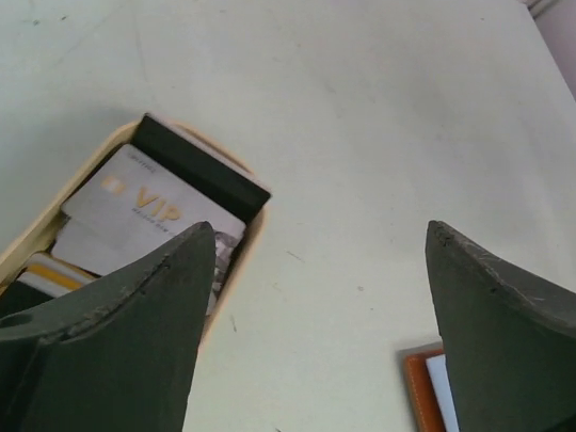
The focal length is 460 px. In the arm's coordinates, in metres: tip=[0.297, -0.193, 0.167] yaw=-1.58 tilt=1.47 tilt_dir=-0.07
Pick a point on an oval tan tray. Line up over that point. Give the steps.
Oval tan tray: pixel (34, 240)
Going straight down, the gripper lands at: (179, 336)
Offset right in the picture: about -0.084 m
Offset up in the picture: about 0.028 m
Picture right, in the arm's axes = (cos(yaw), sin(yaw)) = (cos(-1.58), sin(-1.58)) = (-0.009, -1.000)
Picture up, in the arm's axes = (-sin(yaw), cos(yaw)) = (1.000, -0.009)
Move = offset right * picture right + offset up * picture up = -0.084 * (-0.009, -1.000) + 0.028 * (1.000, -0.009) = (0.029, 0.084) m
Target = tip + move = (0.297, -0.193) + (0.029, 0.084) = (0.326, -0.109) m
Length of the move = sqrt(0.029^2 + 0.084^2) = 0.089 m
Already lined up (within 0.02 m)? 0.089 >= 0.02, so no
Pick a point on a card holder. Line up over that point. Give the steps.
Card holder: pixel (144, 133)
Going straight down, the gripper lands at: (179, 336)
Offset right in the picture: about -0.050 m
Offset up in the picture: about 0.098 m
Picture right, in the arm's axes = (cos(yaw), sin(yaw)) = (cos(-1.58), sin(-1.58)) = (-0.009, -1.000)
Picture up, in the arm's axes = (-sin(yaw), cos(yaw)) = (1.000, -0.009)
Move = offset right * picture right + offset up * picture up = -0.050 * (-0.009, -1.000) + 0.098 * (1.000, -0.009) = (0.098, 0.049) m
Target = tip + move = (0.297, -0.193) + (0.098, 0.049) = (0.395, -0.144) m
Length of the move = sqrt(0.098^2 + 0.049^2) = 0.110 m
Already lined up (within 0.02 m)? 0.110 >= 0.02, so no
